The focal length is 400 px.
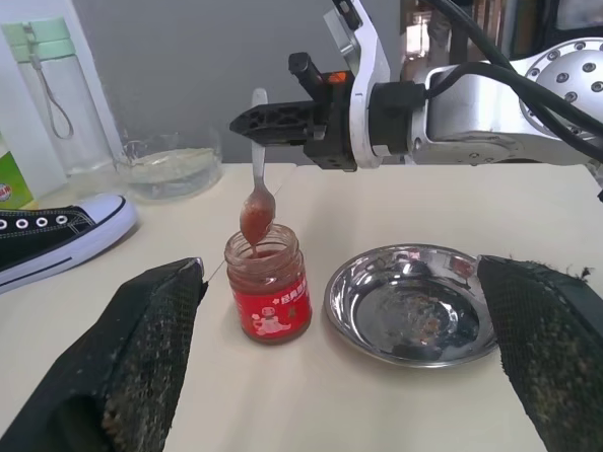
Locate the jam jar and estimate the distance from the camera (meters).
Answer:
[268, 291], 0.277 meters

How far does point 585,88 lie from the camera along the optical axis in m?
0.201

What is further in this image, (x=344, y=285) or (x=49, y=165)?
(x=49, y=165)

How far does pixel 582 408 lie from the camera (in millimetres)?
62

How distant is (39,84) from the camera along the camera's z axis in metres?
0.510

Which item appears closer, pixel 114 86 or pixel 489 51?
pixel 489 51

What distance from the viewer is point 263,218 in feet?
0.914

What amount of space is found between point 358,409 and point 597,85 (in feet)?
0.745

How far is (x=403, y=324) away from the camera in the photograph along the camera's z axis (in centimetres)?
29.9

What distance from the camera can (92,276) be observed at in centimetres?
42.7

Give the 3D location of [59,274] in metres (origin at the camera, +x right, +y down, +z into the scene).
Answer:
(-0.269, 0.054, 0.439)

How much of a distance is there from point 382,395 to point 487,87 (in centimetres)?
19.7

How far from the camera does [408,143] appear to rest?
0.240 meters

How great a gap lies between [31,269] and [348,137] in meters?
0.378

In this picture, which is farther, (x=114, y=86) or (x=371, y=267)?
(x=114, y=86)

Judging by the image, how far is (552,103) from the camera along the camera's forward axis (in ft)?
0.617

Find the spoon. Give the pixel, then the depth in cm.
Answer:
(258,197), 27.6 cm

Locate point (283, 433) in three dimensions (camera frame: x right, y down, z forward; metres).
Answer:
(-0.011, 0.129, 0.241)

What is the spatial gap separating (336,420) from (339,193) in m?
0.331
